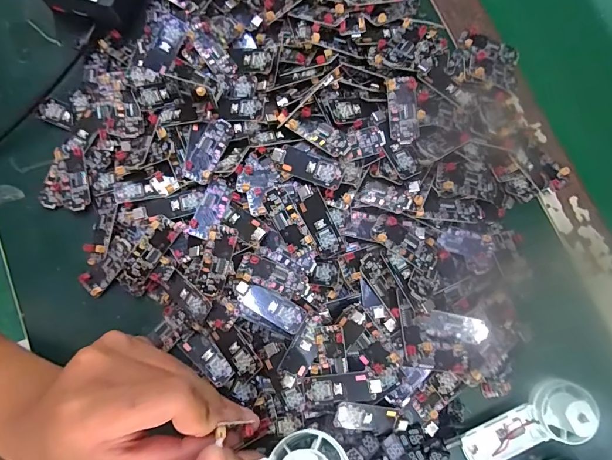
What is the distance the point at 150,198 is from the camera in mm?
264

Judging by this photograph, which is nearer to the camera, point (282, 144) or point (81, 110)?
point (282, 144)

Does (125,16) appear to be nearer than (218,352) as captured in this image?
No

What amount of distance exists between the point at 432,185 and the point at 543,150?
0.12m

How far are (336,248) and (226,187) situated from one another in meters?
0.09

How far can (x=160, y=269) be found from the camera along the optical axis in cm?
26.2

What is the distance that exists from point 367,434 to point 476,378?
8.2 centimetres

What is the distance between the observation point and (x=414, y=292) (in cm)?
24.6

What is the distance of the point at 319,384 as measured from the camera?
248 mm

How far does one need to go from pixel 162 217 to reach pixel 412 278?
0.587ft

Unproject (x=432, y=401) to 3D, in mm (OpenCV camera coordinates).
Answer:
(89, 120, 257)

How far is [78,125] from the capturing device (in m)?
0.29

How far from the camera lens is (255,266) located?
256 mm

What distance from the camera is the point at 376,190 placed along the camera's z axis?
256 mm

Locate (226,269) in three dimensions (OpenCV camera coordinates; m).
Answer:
(-0.056, 0.028, 0.257)

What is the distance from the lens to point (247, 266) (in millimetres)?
255

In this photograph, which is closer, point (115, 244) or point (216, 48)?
point (115, 244)

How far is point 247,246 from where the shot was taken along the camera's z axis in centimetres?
25.5

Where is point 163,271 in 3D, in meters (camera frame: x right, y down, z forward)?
(-0.102, 0.030, 0.262)

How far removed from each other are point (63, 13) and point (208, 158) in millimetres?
187

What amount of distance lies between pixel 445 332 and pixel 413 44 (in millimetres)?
214
